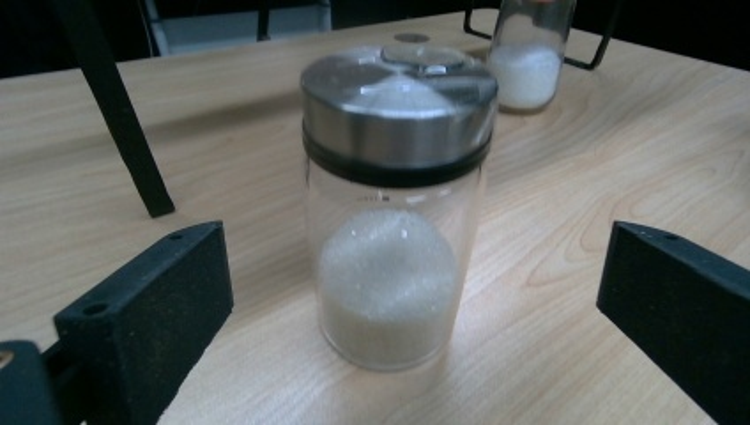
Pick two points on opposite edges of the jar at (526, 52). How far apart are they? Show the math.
Physical span ≈ 4.3 cm
Endpoints: (492, 45), (561, 60)
Apparent span = √((561 − 492)² + (60 − 45)²) = 71 px
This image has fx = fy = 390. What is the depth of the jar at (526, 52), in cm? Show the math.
Depth = focal length × physical span / apparent span = 390 × 4.3 / 71 = 23.6 cm
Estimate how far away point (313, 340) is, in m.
0.113
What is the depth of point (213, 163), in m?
0.188
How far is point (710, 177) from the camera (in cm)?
19.7
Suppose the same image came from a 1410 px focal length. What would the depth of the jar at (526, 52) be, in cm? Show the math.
Depth = focal length × physical span / apparent span = 1410 × 4.3 / 71 = 85.4 cm
